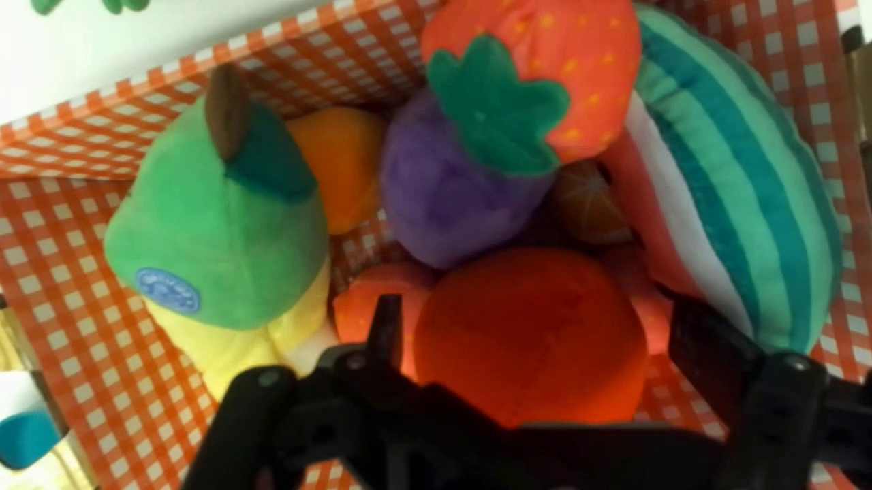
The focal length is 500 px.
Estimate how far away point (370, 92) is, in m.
0.185
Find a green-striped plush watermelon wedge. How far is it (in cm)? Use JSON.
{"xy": [756, 184], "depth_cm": 12.0}
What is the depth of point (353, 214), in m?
0.191
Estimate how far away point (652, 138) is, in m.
0.126
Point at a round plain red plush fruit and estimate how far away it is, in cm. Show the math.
Location: (532, 343)
Endpoints: (414, 342), (643, 331)
Apparent size = sqrt((643 - 414)^2 + (342 - 331)^2) = 229 px
True size: about 7.0 cm
Distance = focal length * true size / apparent size = 500 * 7.0 / 229 = 15.3 cm
